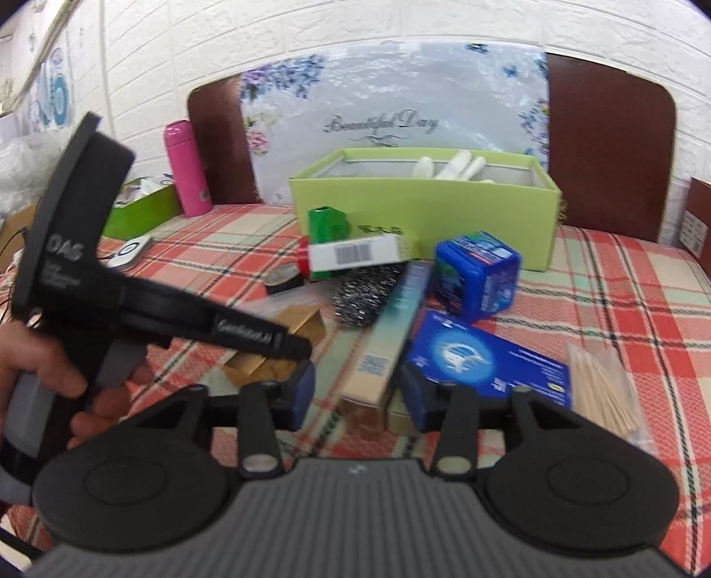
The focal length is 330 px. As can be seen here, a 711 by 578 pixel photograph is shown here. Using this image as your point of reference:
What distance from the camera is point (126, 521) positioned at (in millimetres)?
33

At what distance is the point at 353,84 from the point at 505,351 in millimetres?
417

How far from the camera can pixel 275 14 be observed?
0.403m

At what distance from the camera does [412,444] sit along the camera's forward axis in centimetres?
17.5

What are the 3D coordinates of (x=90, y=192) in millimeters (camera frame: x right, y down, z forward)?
(-110, -39, 100)

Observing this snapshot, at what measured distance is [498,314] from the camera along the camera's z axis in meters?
0.264

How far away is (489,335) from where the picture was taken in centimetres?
19.8

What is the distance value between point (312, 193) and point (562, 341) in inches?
11.07

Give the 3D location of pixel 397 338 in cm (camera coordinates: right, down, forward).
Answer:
(2.5, 3.0, 19.5)

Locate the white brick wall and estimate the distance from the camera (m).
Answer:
(400, 26), 0.363 m

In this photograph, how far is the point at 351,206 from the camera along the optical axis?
335mm

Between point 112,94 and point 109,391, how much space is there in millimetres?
951

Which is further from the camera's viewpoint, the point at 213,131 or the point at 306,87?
the point at 213,131

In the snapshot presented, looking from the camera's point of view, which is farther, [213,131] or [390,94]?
[213,131]

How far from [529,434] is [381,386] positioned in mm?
107

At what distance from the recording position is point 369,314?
25.2cm

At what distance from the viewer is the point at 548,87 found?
1.043ft
